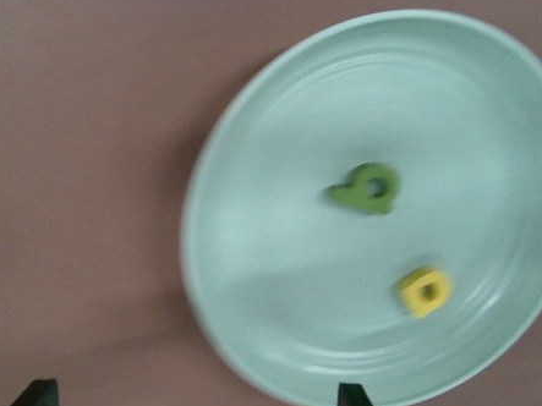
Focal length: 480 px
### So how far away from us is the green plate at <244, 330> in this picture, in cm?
24.1 centimetres

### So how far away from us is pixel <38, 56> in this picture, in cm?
20.0 centimetres

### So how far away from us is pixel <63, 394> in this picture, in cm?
24.1 centimetres

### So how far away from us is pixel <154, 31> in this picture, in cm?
20.8 centimetres

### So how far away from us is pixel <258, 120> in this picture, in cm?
21.9 centimetres

